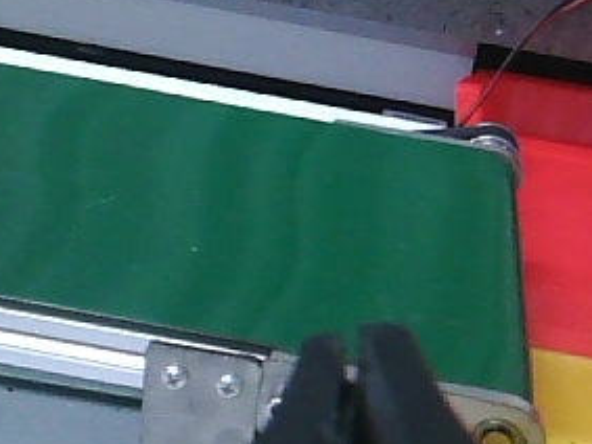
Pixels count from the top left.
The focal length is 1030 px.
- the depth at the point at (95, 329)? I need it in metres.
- 0.300 metres
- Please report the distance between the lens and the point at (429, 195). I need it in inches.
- 15.1 inches
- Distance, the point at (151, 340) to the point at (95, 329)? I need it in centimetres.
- 1.6 centimetres
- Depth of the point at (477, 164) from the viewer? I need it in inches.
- 16.0 inches
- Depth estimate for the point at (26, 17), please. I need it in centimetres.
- 61.0 centimetres
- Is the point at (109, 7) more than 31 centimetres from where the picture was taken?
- yes
